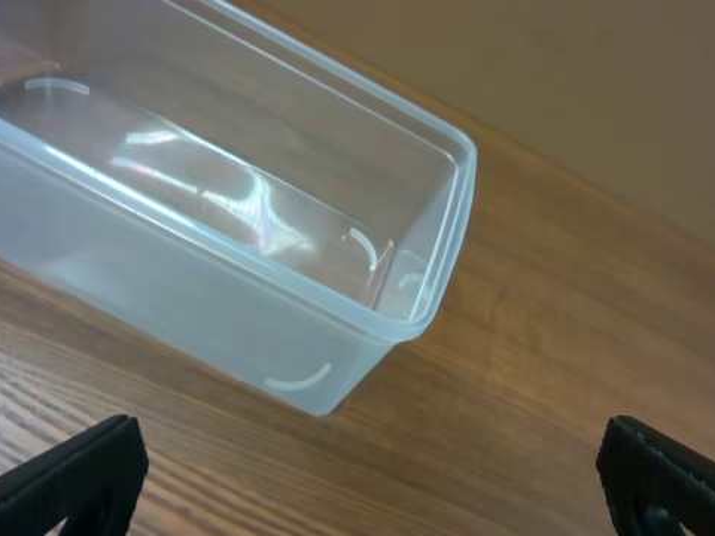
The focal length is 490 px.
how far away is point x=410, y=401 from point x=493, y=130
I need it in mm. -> 421 millimeters
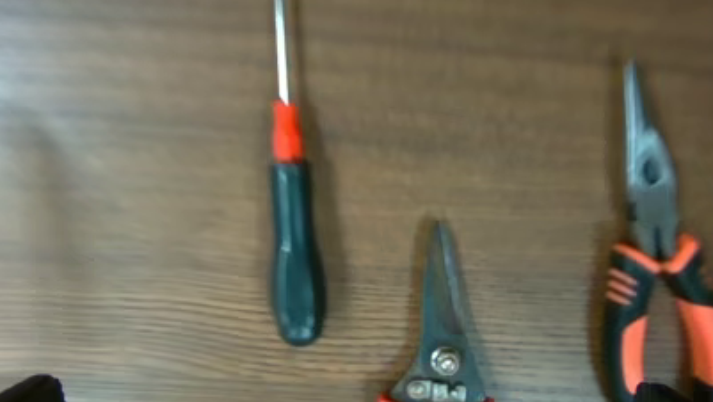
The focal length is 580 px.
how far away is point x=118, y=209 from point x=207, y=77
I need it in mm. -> 67 millimeters
